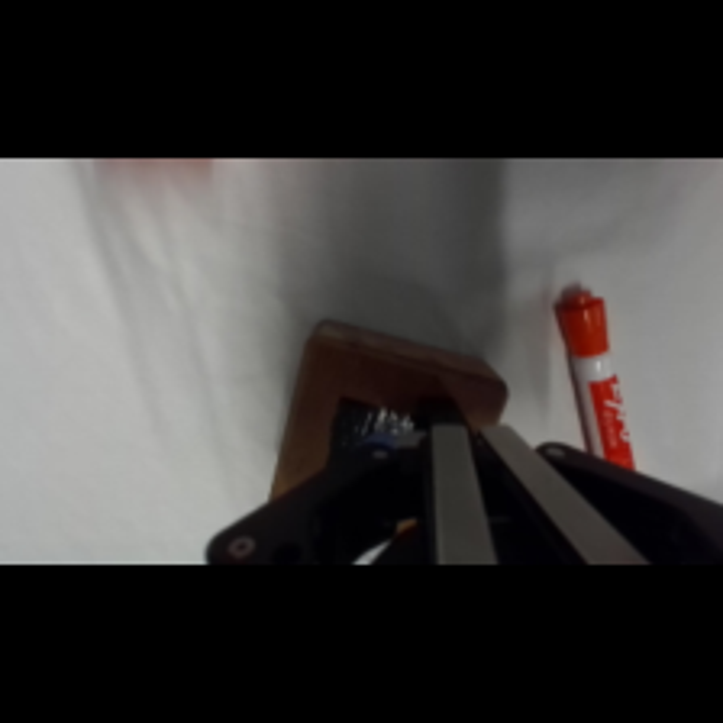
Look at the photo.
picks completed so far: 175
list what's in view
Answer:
gripper, brown block-like object, red marker, white cloth-like surface, blurry red patch
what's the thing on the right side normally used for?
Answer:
It's a marker, used for writing or drawing.
Depth of the point at (508,372) from the viewer in millimetres? No need to be exact. Answer in JSON.
Answer:
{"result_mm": 197}
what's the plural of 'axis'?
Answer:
axes
Let me know the depth of the red marker seen at (592,388). Use millimetres. No need to be exact. Answer in JSON.
Answer:
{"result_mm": 189}
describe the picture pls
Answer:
A dark gripper reaches over a brown block-like object on a white surface, with a red and white marker lying to the right.
What's the camera depth reading for the point seen at (346,379) in millimetres? No need to be exact. Answer in JSON.
Answer:
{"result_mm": 160}
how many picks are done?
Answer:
175 picks
